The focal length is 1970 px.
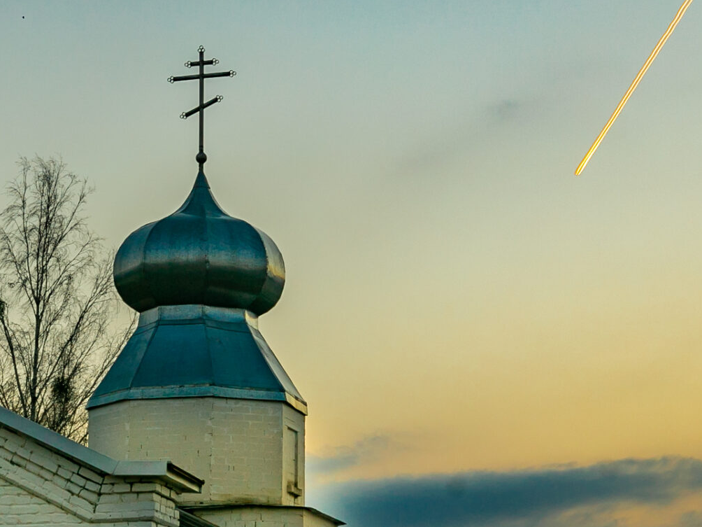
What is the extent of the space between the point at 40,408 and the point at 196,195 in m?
5.40

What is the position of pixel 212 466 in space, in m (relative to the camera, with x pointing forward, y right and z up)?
(26.60, -1.88, -2.75)

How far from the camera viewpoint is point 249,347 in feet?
90.8

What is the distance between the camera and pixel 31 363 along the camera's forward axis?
31.8 meters

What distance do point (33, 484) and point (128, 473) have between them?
92 cm

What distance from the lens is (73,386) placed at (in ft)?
104

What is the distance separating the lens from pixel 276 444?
2689 cm

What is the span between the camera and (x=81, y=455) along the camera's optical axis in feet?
53.0

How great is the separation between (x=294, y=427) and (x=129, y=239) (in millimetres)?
3669

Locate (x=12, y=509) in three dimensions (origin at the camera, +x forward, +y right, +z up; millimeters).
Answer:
(16416, -2835, -2059)

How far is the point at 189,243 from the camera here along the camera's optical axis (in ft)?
91.2

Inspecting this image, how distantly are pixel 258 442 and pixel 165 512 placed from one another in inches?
417

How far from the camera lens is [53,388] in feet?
104

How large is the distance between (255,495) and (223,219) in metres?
4.10

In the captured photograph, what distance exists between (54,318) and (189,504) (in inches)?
260

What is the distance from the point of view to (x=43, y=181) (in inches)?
1270

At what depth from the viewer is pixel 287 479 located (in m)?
27.0

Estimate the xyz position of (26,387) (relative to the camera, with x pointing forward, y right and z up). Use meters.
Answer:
(31.74, -5.26, -2.01)
